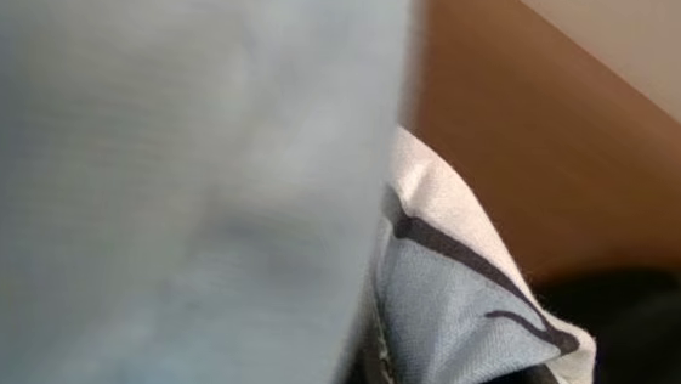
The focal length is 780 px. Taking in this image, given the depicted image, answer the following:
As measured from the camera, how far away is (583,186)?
0.795 m

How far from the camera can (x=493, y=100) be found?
0.732 metres

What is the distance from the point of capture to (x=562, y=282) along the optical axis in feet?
2.822

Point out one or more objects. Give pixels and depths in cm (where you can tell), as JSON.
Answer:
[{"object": "brown headboard", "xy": [563, 164], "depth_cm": 77.9}, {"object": "penguin pillow", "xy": [3, 201]}]

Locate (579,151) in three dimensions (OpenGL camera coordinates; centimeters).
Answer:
(22.8, 3.9, -77.0)

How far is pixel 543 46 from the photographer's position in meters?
0.698

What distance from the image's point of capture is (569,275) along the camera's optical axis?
2.825 feet

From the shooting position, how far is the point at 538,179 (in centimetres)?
78.9

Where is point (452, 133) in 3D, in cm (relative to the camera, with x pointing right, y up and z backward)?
(10.3, 5.5, -75.5)

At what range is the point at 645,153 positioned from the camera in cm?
77.6

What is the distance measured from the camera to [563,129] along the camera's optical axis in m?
0.756
